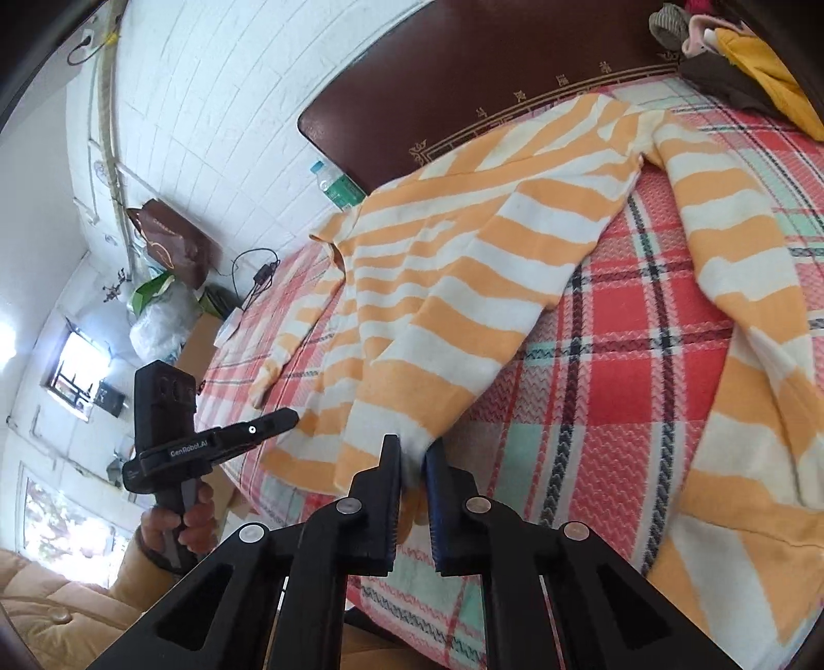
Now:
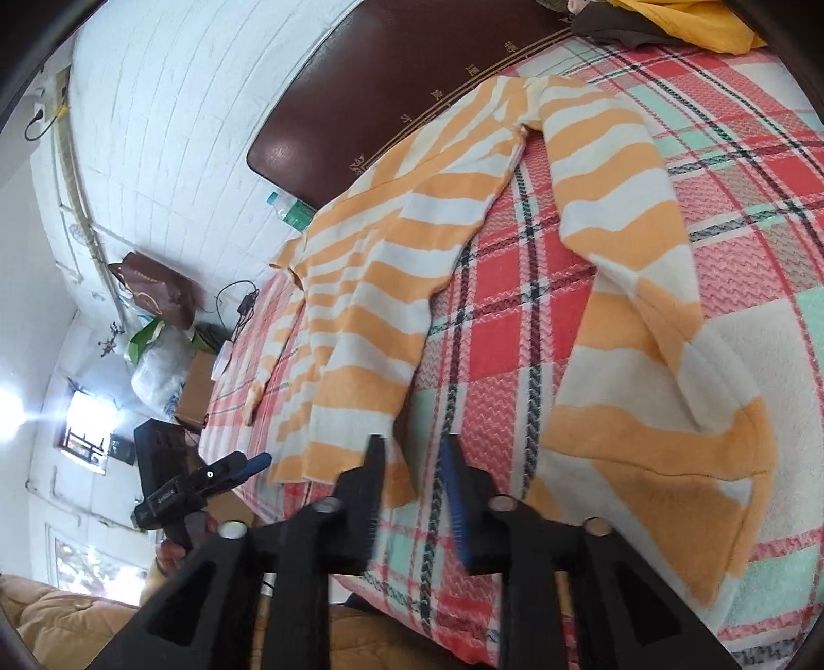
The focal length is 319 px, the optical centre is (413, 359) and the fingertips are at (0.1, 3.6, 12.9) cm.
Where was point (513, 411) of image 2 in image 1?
[644, 468]
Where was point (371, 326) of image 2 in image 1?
[457, 330]
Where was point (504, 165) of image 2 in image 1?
[619, 190]
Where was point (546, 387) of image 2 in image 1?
[679, 448]
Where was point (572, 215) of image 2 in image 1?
[715, 272]
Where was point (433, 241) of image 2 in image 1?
[535, 251]
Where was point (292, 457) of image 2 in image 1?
[320, 463]
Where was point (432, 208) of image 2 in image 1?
[536, 214]
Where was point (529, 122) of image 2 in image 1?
[646, 152]
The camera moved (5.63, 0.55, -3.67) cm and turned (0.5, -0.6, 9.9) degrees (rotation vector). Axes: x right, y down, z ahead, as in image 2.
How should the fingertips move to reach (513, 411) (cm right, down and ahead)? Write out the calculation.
In image 1: (644, 468)
Lens distortion: too large to triangulate
Estimated depth ≈ 13.6 cm
Right of the camera ≈ 4.4 cm
Down from the camera ≈ 2.3 cm
From the fingertips = (right, down, depth) − fingertips = (4.4, 2.3, 13.6) − (0.1, 3.6, 12.9) = (4.3, -1.3, 0.7) cm
Between the fingers? maybe
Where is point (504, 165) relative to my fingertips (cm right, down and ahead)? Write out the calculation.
In image 1: (619, 190)
Lens distortion: too large to triangulate
Estimated depth ≈ 20.6 cm
Right of the camera ≈ 7.0 cm
Down from the camera ≈ -15.0 cm
From the fingertips = (right, down, depth) − fingertips = (7.0, -15.0, 20.6) − (0.1, 3.6, 12.9) = (6.9, -18.6, 7.7) cm
Between the fingers? no
